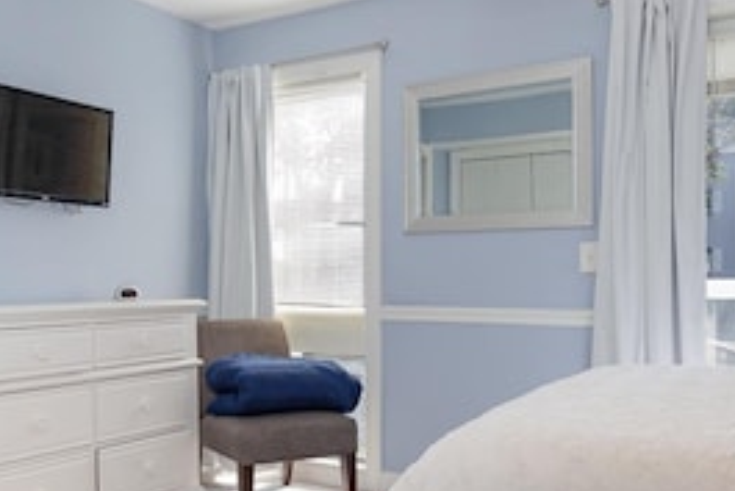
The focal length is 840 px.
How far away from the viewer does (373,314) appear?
420 cm

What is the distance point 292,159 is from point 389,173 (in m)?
0.64

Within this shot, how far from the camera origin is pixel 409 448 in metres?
4.09

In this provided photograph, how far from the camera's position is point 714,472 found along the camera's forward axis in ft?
4.59

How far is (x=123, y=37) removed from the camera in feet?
13.4

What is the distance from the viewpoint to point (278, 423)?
11.6ft

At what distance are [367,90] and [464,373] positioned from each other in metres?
1.48

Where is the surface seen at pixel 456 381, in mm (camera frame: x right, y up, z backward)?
(394, -637, -3964)

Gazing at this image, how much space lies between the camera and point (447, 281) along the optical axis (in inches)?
159

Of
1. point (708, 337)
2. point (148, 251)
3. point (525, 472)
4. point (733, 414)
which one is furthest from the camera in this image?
point (148, 251)

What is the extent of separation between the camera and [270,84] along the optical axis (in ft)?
14.8

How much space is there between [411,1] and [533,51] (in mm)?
681

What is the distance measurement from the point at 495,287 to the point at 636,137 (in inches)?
34.5

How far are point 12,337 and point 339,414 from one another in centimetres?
150

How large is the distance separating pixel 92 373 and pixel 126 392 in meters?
0.20

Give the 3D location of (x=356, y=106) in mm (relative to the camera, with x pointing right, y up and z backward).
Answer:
(-79, 719, -4431)

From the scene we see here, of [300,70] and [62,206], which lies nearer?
[62,206]

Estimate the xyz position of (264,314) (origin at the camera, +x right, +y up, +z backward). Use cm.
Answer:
(-56, -37, -438)

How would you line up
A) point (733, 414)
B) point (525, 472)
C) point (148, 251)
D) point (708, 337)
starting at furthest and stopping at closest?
point (148, 251) > point (708, 337) > point (733, 414) > point (525, 472)

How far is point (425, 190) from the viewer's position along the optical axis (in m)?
4.19

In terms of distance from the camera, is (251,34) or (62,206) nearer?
(62,206)

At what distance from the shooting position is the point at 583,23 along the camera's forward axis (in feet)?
12.5

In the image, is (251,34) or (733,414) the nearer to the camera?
(733,414)
